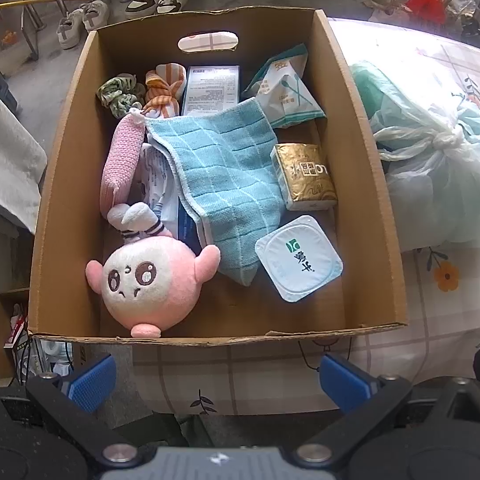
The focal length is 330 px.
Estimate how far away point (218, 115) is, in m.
0.352
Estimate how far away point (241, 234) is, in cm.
29.7
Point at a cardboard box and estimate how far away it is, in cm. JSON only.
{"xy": [60, 165], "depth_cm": 26.4}
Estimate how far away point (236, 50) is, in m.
0.364
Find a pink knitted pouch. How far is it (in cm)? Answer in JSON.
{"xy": [122, 160], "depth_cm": 29.6}
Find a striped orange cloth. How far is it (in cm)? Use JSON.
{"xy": [162, 89], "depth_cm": 35.8}
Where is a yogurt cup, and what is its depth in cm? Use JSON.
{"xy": [298, 256], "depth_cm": 28.2}
